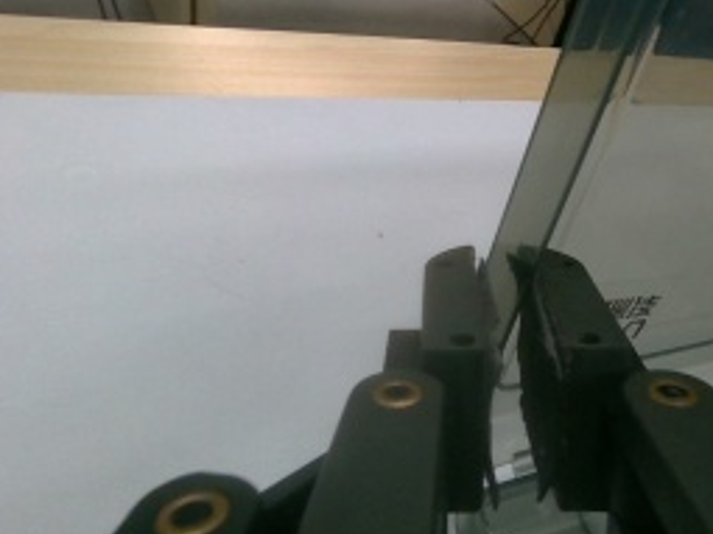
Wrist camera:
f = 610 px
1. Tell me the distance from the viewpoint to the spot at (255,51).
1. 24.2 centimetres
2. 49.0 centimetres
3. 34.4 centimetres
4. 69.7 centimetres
3.
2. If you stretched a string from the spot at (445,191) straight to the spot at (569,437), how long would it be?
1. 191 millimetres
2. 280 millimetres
1.
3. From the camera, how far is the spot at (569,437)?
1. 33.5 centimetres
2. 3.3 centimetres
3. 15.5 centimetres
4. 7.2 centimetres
4.
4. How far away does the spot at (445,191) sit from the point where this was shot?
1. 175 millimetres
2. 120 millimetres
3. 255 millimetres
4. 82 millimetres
3.
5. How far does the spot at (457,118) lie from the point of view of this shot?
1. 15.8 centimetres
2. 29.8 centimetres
2.
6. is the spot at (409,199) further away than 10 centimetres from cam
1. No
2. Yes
2.
